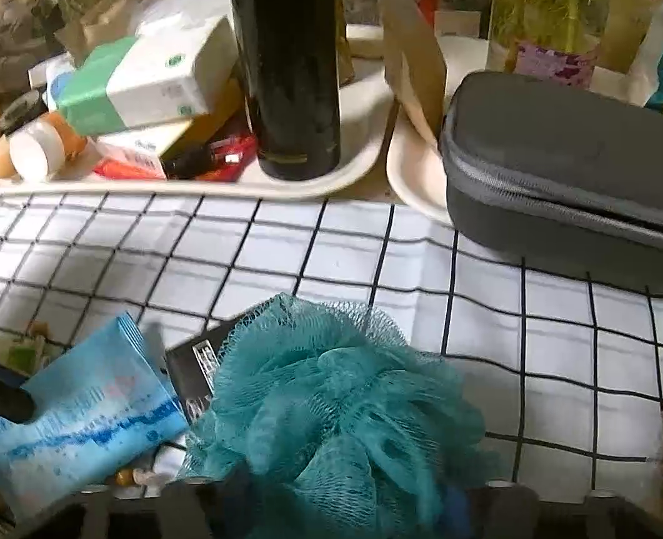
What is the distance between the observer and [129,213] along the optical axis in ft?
1.141

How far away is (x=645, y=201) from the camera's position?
0.695ft

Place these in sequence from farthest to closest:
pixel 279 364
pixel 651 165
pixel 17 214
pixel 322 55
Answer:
1. pixel 17 214
2. pixel 322 55
3. pixel 651 165
4. pixel 279 364

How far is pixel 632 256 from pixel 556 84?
0.151 m

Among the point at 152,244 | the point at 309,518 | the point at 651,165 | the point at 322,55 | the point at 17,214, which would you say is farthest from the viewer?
the point at 17,214

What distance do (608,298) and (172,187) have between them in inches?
12.71

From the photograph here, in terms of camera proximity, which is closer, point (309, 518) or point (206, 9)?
point (309, 518)

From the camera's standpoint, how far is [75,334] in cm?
28.2

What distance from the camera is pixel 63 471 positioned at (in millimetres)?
205

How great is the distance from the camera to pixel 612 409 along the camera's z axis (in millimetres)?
222

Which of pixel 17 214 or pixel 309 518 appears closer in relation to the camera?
pixel 309 518

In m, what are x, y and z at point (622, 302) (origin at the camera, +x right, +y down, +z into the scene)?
(0.190, 0.015, 0.265)

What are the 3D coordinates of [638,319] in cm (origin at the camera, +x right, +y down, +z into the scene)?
(19.9, 2.5, 25.7)

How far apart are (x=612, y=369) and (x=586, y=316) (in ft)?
0.125

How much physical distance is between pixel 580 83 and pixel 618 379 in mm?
277

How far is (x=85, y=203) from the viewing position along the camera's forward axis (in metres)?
0.363

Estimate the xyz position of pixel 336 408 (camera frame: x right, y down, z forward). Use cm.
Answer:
(0.1, 3.7, 12.0)

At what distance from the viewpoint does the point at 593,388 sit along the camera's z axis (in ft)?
0.757

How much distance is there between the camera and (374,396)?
0.398 feet

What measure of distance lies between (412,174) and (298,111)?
0.305 feet

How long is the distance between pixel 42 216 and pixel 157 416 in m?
0.248

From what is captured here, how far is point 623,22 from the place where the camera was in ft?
1.441

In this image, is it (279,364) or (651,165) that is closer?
(279,364)
